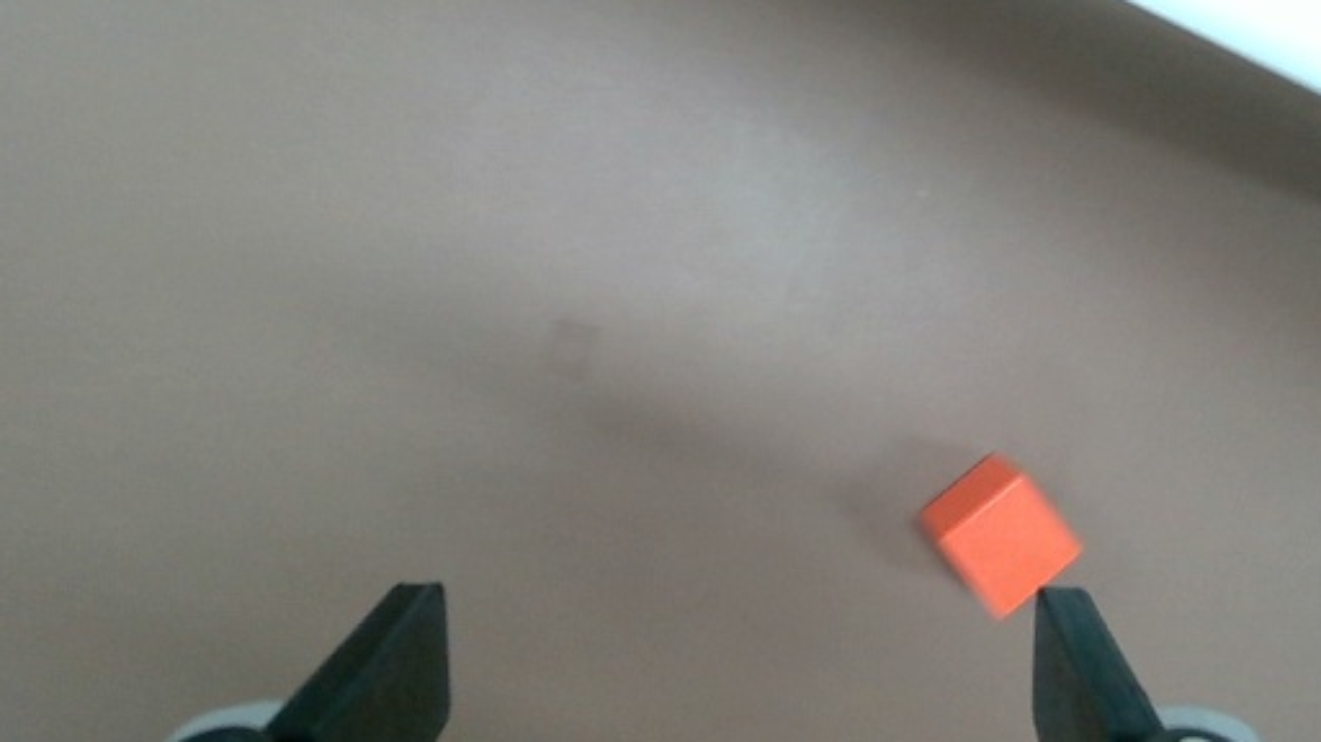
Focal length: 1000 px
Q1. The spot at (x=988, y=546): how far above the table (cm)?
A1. 4.8 centimeters

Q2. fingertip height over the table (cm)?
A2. 34.3 centimeters

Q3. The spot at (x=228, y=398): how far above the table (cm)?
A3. 0.0 centimeters

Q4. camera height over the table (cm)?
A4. 50.9 centimeters

